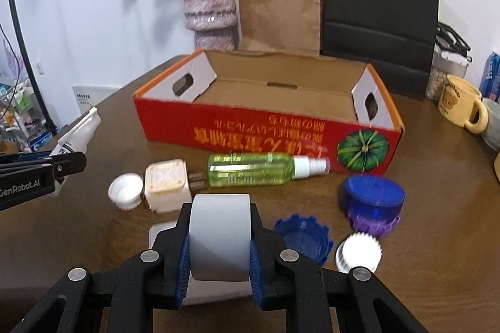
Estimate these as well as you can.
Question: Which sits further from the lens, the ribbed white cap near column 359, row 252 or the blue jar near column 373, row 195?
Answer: The blue jar is deeper.

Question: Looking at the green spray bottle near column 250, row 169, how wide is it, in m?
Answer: Probably around 0.033 meters.

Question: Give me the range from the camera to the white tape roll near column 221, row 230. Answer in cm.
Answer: I'd say 9.1 centimeters.

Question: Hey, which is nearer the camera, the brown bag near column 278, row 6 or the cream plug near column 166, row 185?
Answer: Closer: the cream plug

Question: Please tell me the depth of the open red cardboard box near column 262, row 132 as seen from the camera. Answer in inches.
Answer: Maybe 10.2 inches.

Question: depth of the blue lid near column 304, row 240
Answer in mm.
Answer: It's about 188 millimeters away.

